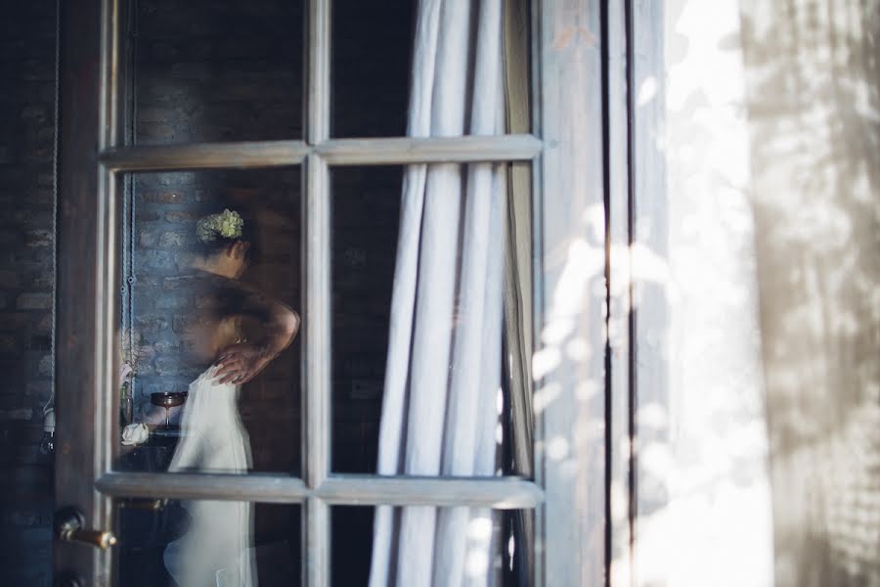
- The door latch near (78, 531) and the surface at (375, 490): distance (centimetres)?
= 44.0
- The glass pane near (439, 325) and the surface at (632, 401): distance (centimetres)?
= 30.2
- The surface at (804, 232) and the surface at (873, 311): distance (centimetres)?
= 14.1
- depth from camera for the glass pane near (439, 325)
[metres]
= 1.160
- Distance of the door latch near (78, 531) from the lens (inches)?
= 44.0
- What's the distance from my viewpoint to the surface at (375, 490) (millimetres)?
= 1087
